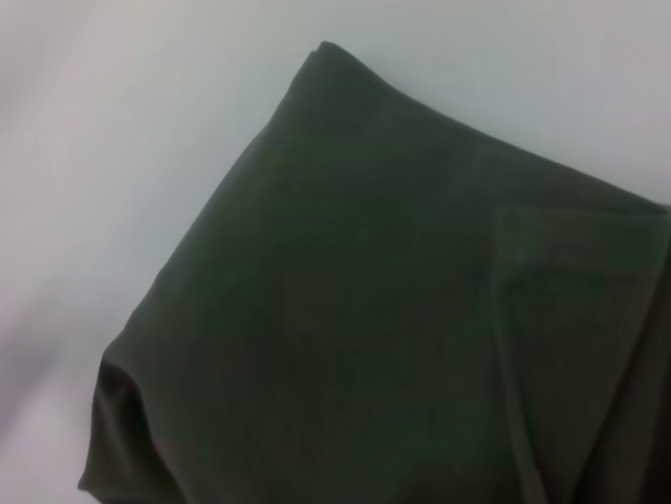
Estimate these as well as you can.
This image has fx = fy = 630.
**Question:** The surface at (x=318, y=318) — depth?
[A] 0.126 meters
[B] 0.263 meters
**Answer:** [B]

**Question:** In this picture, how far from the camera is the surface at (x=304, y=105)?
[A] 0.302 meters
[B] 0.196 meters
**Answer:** [A]

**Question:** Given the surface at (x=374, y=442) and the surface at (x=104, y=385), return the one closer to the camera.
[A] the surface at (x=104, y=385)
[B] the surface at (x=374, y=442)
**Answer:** [B]

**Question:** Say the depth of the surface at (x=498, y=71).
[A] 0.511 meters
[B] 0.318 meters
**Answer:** [B]

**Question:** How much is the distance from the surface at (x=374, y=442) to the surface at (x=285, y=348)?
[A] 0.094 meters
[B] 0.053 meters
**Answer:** [B]

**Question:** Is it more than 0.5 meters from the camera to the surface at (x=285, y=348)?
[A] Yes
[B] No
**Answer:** [B]

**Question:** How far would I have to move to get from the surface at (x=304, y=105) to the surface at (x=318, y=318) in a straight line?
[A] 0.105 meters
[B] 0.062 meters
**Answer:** [A]

